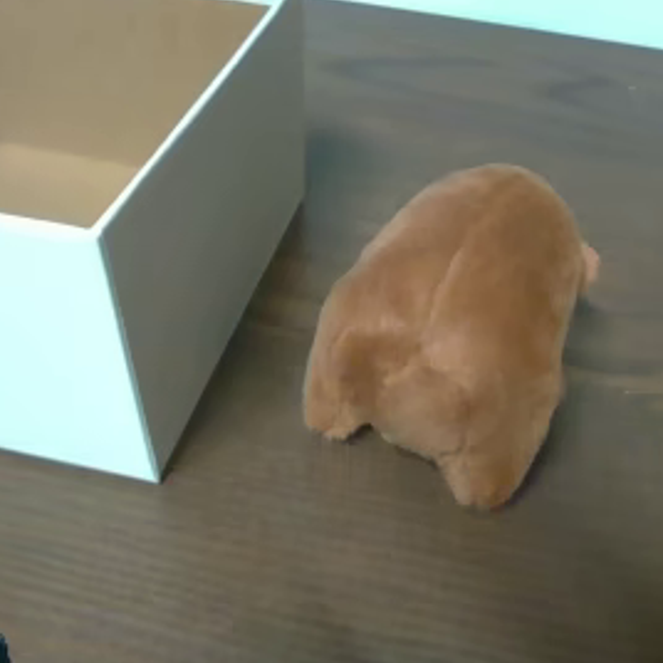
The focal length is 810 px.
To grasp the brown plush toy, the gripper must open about 7.1 cm.
